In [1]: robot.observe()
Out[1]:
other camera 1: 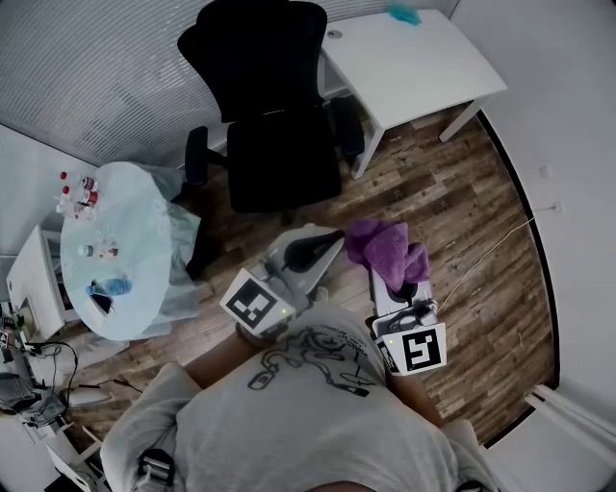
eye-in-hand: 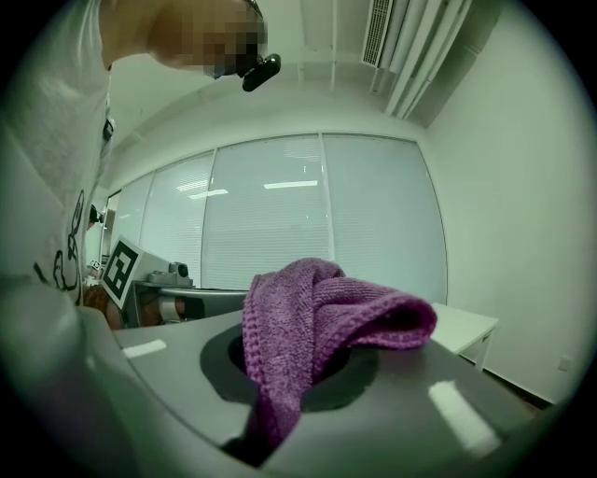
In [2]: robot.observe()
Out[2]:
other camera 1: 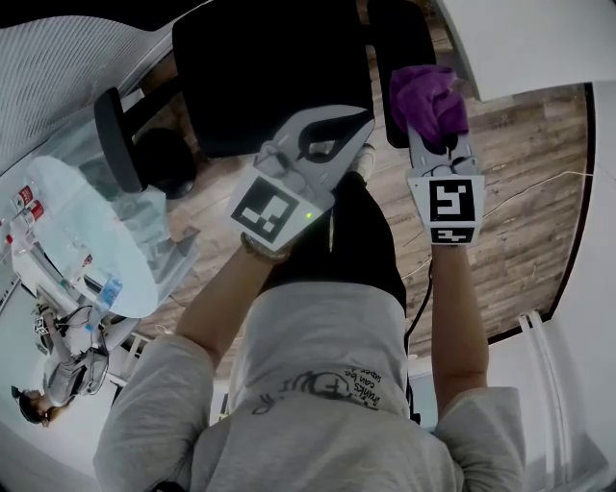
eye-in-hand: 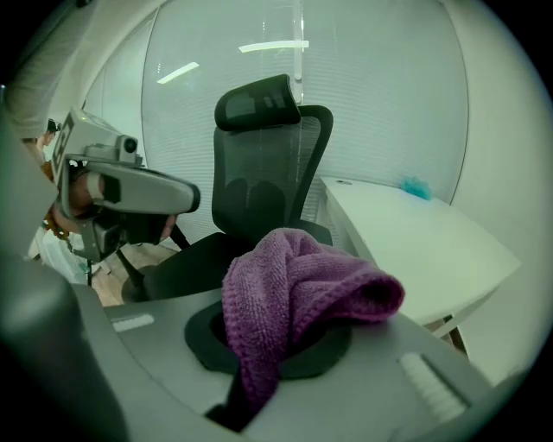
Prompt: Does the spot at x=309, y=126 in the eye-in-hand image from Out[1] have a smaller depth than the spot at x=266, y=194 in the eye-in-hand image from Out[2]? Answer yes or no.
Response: No

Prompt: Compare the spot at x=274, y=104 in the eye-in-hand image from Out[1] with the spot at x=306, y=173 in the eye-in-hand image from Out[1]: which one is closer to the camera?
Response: The spot at x=306, y=173 in the eye-in-hand image from Out[1]

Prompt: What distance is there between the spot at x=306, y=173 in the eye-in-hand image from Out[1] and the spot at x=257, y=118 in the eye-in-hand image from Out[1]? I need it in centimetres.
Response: 96.7 centimetres

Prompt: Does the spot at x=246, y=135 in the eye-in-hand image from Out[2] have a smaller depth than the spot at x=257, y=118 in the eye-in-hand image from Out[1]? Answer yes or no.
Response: Yes

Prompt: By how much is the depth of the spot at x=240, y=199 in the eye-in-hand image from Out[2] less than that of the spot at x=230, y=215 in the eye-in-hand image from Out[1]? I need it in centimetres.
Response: 63.0 centimetres

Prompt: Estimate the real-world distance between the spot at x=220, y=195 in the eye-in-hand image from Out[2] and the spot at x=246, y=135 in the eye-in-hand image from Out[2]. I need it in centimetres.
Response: 28.5 centimetres

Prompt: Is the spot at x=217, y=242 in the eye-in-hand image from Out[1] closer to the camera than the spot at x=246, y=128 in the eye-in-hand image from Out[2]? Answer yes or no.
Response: No

